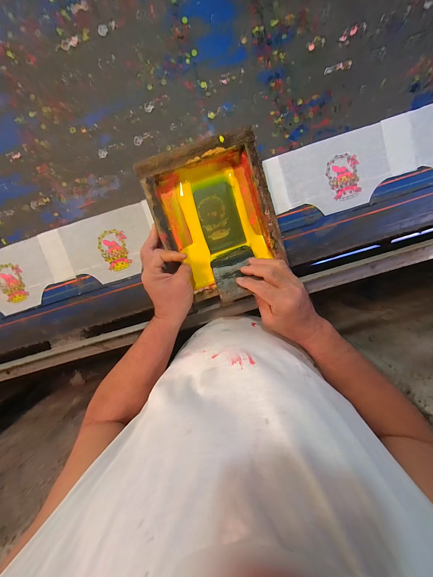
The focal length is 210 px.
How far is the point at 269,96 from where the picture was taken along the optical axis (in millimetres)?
416

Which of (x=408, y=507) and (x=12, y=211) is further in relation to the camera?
(x=12, y=211)

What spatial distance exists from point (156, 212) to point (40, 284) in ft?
1.062

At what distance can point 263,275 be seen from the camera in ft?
1.139

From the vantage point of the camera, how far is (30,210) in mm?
455

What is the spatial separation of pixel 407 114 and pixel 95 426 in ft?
2.620

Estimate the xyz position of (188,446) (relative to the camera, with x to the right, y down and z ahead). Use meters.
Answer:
(-0.030, 0.170, 0.229)

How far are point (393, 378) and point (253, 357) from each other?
619 mm

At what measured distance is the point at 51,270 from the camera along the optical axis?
0.469m

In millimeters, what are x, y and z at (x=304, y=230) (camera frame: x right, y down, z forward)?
(184, -122, 443)

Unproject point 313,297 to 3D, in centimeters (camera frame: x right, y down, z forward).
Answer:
(65.4, 6.2, 142.9)

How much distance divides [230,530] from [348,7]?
79.7 cm

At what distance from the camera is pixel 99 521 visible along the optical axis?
0.621ft

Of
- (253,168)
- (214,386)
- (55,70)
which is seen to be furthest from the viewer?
(55,70)

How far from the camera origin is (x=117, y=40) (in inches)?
16.36

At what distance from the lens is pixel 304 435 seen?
0.769 feet

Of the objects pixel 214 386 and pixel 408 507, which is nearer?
pixel 408 507

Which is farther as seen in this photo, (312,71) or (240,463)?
(312,71)

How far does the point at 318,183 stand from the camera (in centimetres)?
42.9

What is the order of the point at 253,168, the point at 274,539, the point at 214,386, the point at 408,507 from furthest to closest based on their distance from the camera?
the point at 253,168 > the point at 214,386 > the point at 408,507 > the point at 274,539

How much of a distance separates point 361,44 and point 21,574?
2.785 feet

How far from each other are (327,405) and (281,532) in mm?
146

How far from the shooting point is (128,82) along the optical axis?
0.423m
